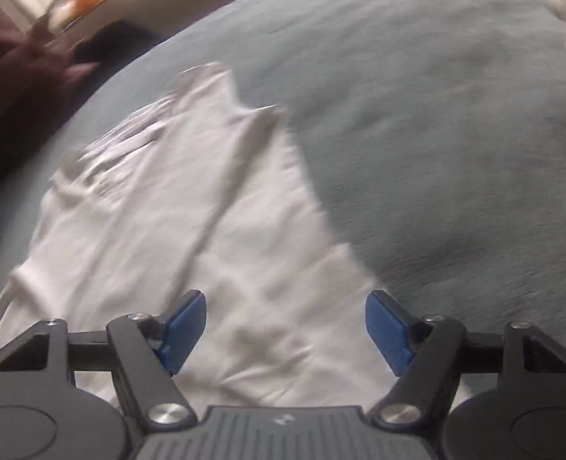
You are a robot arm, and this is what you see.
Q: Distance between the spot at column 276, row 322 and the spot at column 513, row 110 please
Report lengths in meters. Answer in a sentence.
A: Going straight from the spot at column 276, row 322 to the spot at column 513, row 110 covers 0.221 m.
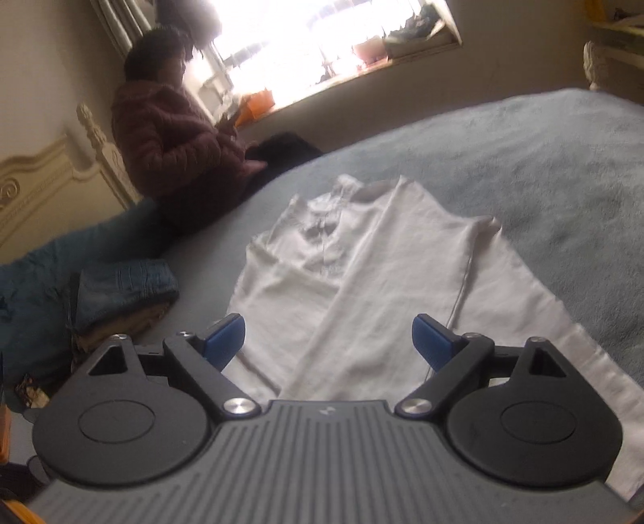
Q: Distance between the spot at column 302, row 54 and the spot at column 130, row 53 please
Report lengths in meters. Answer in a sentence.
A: Going straight from the spot at column 302, row 54 to the spot at column 130, row 53 covers 1.556 m.
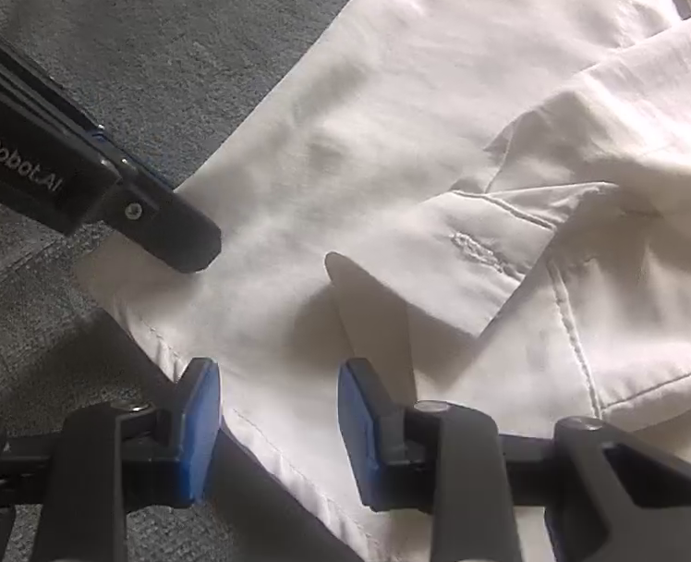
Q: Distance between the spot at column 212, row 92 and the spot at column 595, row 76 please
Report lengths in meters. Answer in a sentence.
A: Going straight from the spot at column 212, row 92 to the spot at column 595, row 76 covers 0.139 m.
